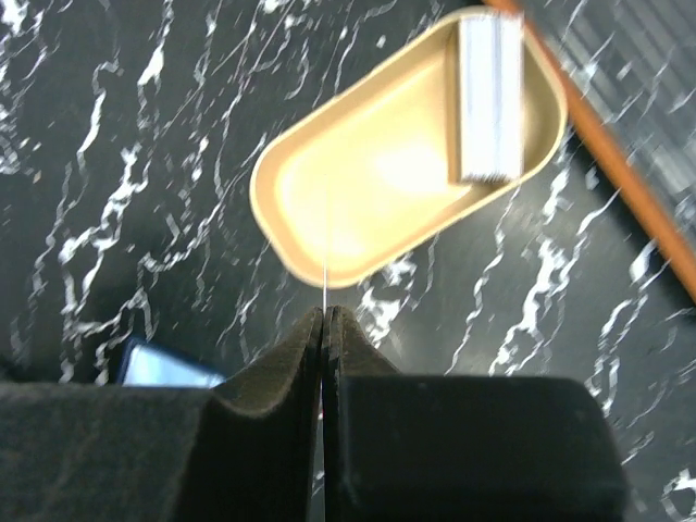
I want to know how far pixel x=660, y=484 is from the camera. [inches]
11.7 inches.
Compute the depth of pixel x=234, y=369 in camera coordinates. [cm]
33.7 centimeters.
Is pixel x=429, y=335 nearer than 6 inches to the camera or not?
No.
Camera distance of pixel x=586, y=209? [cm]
28.1 centimeters.
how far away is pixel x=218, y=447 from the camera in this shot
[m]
0.031 meters.
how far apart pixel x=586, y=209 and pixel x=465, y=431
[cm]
29.4 centimeters.
